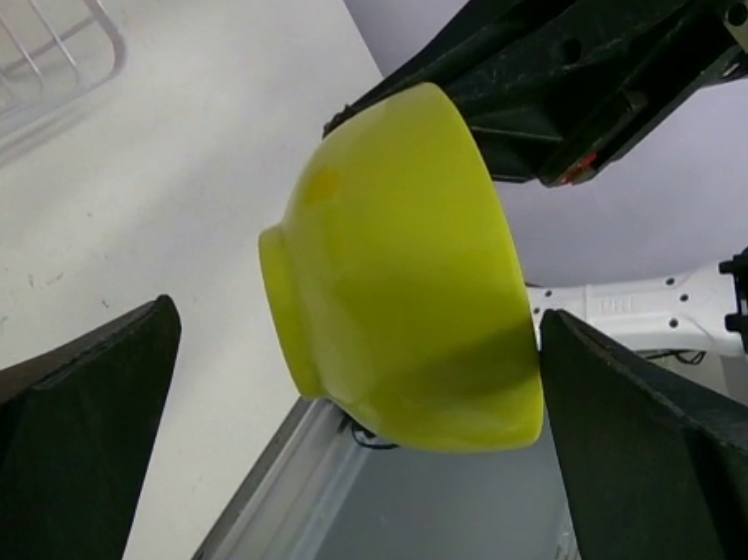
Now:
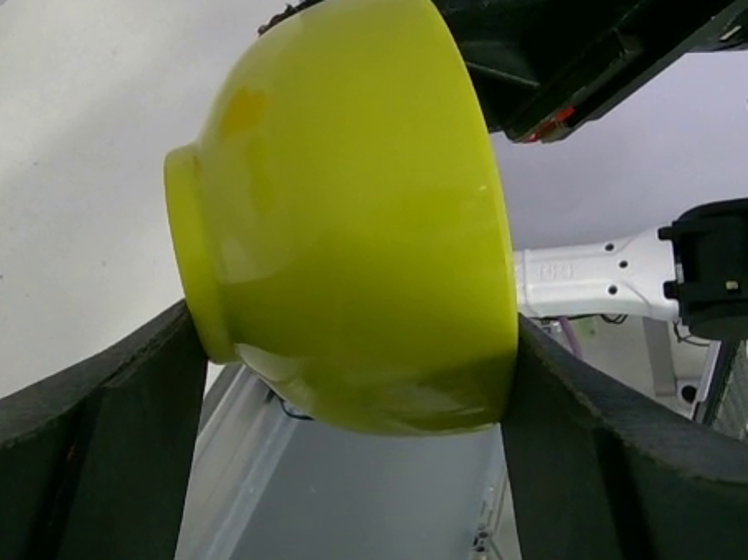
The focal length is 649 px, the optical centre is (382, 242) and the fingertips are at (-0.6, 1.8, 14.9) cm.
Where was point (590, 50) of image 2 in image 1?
[602, 107]
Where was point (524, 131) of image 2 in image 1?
[555, 177]
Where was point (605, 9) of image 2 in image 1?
[610, 74]
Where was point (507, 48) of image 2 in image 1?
[532, 112]
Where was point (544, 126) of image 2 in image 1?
[572, 171]
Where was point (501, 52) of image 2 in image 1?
[526, 116]
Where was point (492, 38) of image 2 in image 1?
[518, 106]
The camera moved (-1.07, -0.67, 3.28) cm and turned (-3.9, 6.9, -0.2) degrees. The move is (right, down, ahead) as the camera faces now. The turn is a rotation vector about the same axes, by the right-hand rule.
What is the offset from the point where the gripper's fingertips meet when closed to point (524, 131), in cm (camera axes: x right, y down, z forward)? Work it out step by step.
In image 1: (555, 177)
Lens distortion: small
With the camera's turn undone = (555, 177) rotated by (3.9, -6.9, 0.2) degrees = (475, 135)
Disparity in x = 475 - 524 = -49 px
Pixels from centre = 475 - 382 = 93 px
Depth = (focal length · move right - pixels from centre · move ahead) / disparity = (649 · (-1.07) - 93 · 3.28) / (-49) = (-694.43 - 305.04) / (-49) = -999.47 / (-49) = 20.4 cm
Right of the camera = (x - centre x) · depth / focal length = (524 - 382) · 20.4 / 649 = 4.5 cm
Down from the camera = (y - centre y) · depth / focal length = (131 - 242) · 20.4 / 649 = -3.5 cm
From the fingertips = (right, down, depth) - fingertips = (4.5, -3.5, 20.4) - (-0.6, 1.8, 14.9) = (5.1, -5.3, 5.5) cm
Between the fingers? no
